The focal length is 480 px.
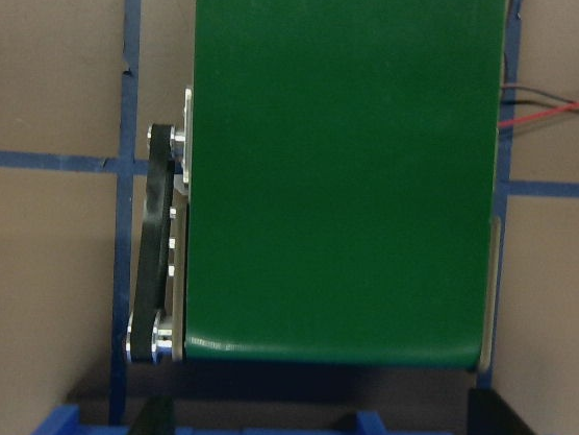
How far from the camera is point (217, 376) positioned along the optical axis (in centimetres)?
31.0

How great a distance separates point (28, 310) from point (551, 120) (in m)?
0.354

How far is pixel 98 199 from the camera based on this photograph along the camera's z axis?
302mm

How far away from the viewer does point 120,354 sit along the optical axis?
306mm

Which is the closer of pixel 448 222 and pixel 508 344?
pixel 448 222

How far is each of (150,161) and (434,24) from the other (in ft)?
0.519

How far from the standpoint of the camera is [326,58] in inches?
9.23

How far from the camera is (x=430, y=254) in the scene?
24.0 cm

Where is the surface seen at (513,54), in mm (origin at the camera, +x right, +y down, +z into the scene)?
(142, -103, 312)

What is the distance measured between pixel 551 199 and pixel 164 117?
254mm

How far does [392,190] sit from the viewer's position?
0.238 metres

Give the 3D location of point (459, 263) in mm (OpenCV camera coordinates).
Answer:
(84, 23, 241)

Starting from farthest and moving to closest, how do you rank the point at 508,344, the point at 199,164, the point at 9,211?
1. the point at 508,344
2. the point at 9,211
3. the point at 199,164

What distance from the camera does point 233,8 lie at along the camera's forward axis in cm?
23.0

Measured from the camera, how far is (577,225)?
1.046 ft

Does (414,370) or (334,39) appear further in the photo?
(414,370)

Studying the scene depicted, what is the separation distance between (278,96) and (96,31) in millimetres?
141

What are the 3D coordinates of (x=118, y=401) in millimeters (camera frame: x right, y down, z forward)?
(-110, 118, 307)

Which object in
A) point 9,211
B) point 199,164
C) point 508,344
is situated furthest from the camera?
point 508,344

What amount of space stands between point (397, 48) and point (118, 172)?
180mm

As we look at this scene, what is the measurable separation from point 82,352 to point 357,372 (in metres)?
0.177

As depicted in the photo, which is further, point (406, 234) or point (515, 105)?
point (515, 105)

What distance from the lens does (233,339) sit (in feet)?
0.777
